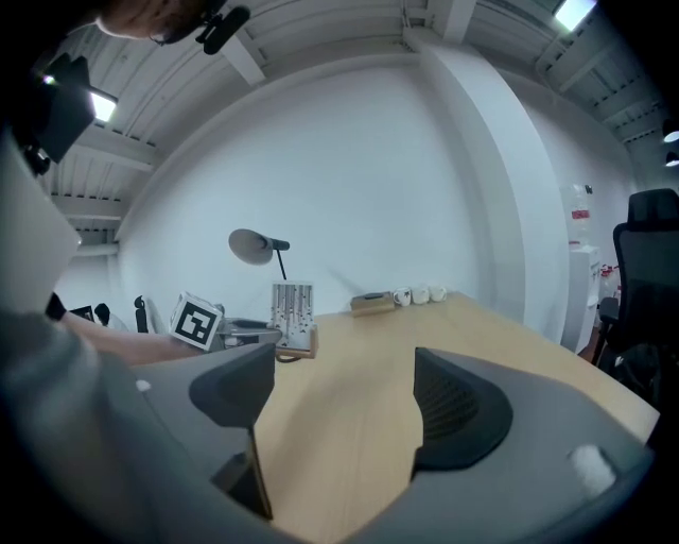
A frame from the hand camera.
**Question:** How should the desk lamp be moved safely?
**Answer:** Hold it by its stem, not the shade.

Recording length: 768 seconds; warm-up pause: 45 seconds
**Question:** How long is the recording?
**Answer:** The recording is 768 seconds long.

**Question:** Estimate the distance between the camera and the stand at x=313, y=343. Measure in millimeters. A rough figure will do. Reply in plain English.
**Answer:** In this image, the depth of the stand at x=313, y=343 is roughly 301 mm.

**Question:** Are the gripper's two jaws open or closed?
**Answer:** Open

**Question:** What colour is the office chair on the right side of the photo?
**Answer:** The office chair is black.

